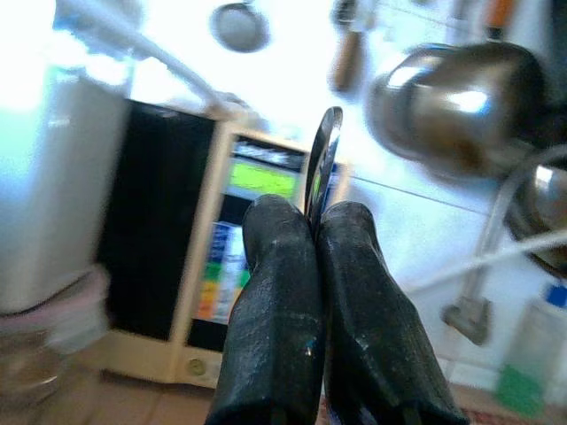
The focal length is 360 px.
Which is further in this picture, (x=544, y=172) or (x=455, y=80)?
(x=544, y=172)

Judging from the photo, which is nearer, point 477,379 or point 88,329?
point 88,329

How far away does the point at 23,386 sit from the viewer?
211 mm

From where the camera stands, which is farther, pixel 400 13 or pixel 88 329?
pixel 400 13

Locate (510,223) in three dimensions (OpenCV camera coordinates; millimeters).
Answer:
(335, 14, 528)

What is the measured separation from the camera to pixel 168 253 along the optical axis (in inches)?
13.32

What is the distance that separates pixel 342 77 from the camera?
470 millimetres

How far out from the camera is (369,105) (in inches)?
19.28

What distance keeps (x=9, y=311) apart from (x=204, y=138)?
0.194 meters

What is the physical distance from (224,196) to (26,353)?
0.610 ft

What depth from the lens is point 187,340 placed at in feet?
1.156

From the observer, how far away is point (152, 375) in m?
0.354

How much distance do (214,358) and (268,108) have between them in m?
0.319

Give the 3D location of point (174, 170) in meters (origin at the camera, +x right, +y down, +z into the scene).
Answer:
(-0.103, -0.040, 0.328)

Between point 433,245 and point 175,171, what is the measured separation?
392 millimetres

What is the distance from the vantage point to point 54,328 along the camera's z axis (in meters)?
0.223

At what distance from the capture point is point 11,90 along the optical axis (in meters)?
0.180
